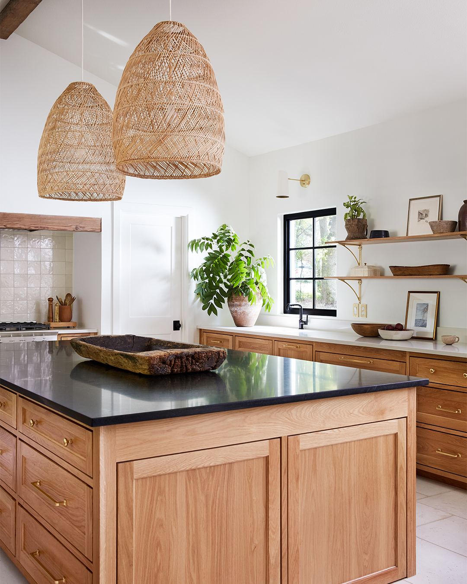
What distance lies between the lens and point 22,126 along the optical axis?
4820 mm

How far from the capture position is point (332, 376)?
223 centimetres

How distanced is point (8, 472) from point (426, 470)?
8.47ft

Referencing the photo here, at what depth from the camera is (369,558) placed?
6.92 feet

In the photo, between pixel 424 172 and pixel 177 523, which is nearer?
pixel 177 523

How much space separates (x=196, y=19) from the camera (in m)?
3.93

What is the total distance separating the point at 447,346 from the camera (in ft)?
11.7

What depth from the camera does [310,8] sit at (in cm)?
349

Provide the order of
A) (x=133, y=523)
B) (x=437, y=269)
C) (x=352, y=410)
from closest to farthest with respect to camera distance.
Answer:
1. (x=133, y=523)
2. (x=352, y=410)
3. (x=437, y=269)

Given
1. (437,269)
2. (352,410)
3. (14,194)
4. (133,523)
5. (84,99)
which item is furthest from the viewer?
(14,194)

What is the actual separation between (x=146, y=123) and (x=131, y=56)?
11.8 inches

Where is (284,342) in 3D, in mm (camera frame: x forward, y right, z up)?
(4625, 441, -437)

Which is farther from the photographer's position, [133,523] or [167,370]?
[167,370]

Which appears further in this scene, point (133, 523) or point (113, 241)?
point (113, 241)

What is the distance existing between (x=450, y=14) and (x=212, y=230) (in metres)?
3.22

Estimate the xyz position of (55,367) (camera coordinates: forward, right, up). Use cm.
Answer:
(253, -84, -36)

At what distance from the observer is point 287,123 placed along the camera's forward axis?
5020mm

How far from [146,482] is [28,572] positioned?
0.94 meters

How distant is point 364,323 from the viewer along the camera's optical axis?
4.27 metres

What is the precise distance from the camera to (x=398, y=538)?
86.0 inches

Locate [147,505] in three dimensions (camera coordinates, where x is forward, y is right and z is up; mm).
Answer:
(1643, -262, -653)

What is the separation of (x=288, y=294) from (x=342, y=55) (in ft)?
8.34

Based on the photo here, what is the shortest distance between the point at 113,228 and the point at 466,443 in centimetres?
359
